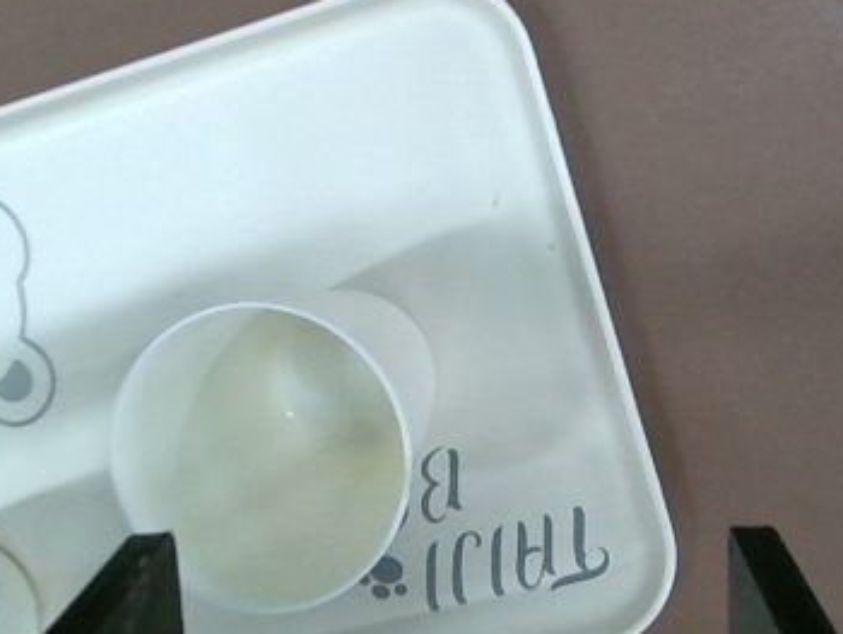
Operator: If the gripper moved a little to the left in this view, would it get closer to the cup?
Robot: Yes.
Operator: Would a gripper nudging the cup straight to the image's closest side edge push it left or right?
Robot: Left.
